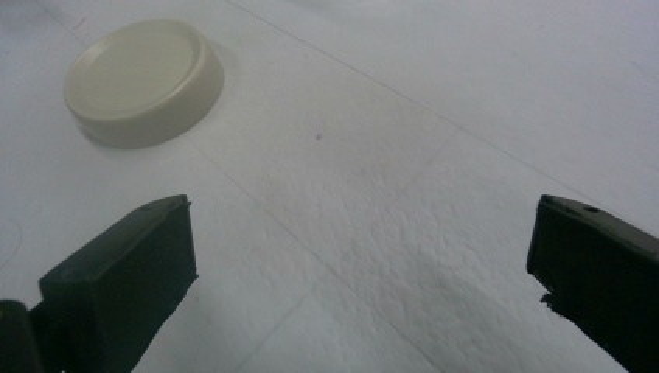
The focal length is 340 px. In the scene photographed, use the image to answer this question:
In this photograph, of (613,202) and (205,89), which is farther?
(205,89)

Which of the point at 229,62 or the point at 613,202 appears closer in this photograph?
the point at 613,202

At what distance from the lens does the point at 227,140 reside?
0.175 meters

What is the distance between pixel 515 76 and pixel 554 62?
0.93 inches

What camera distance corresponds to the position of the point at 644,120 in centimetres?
15.6

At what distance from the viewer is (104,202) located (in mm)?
165

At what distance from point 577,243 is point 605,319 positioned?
16 mm

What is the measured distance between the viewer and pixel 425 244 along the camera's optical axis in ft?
0.453

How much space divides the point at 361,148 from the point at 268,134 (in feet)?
0.160

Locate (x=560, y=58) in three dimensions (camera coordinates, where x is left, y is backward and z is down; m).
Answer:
(-0.124, -0.179, -0.069)

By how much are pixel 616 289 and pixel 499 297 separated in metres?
0.065

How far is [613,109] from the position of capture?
0.161 m

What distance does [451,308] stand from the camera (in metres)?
0.126

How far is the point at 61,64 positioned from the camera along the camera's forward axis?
0.735 feet

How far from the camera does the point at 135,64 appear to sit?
186mm

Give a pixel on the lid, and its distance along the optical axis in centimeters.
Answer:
[145, 81], 17.7 centimeters

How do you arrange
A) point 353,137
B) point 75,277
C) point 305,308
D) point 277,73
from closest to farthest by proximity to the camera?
point 75,277, point 305,308, point 353,137, point 277,73

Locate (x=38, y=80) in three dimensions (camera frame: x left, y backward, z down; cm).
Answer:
(18.9, -21.9, -7.0)
